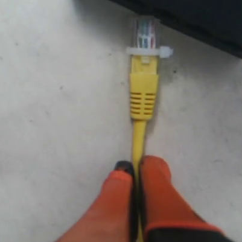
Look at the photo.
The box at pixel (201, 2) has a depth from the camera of 9.4 centimeters.
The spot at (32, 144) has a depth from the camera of 12.7 centimeters.
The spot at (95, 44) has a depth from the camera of 12.3 centimeters.
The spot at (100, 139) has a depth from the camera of 12.9 centimeters.
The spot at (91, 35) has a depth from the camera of 12.2 centimeters.
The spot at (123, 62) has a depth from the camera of 12.5 centimeters.
